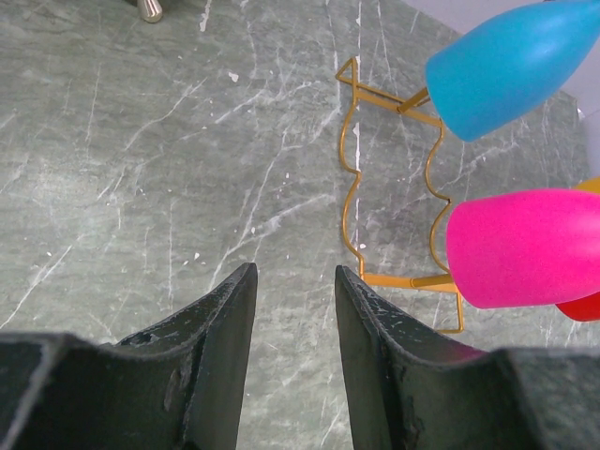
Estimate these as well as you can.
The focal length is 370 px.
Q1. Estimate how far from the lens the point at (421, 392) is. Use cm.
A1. Roughly 5.2 cm

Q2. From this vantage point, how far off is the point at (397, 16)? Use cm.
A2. Roughly 60.7 cm

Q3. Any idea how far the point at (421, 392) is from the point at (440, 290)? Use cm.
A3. Roughly 44.9 cm

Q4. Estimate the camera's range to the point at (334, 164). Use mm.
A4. Roughly 472 mm

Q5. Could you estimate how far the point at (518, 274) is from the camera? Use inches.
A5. Roughly 9.2 in

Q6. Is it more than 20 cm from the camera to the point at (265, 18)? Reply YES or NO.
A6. YES

